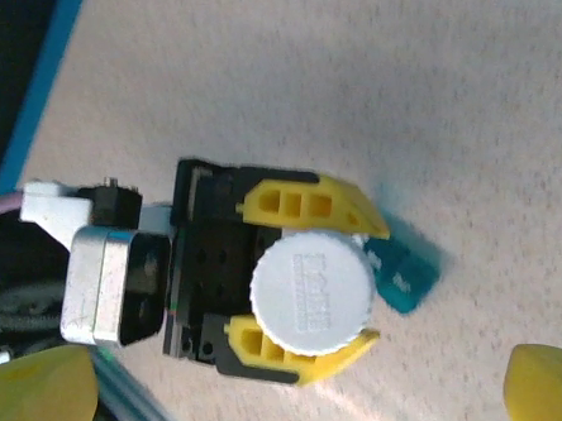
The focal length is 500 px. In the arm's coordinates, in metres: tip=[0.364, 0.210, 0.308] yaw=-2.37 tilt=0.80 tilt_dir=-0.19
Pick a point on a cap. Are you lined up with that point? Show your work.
Cap: at (313, 280)
Where the gripper would land if lowered straight down: (514, 295)
Error right in the image: about -0.031 m
Error up in the image: about 0.015 m
Image right, in the arm's axes = (cos(yaw), sin(yaw)) = (cos(-2.37), sin(-2.37)) = (-0.717, -0.697)
Image up, in the arm's axes = (-sin(yaw), cos(yaw)) = (0.697, -0.717)
Move = error right * image right + error up * image up = -0.031 * (-0.717, -0.697) + 0.015 * (0.697, -0.717) = (0.033, 0.011) m
New position = tip + move = (0.364, 0.210) + (0.033, 0.011) = (0.397, 0.221) m
Length of the move = sqrt(0.033^2 + 0.011^2) = 0.035 m
Lined up (within 0.02 m)? 0.035 >= 0.02, so no
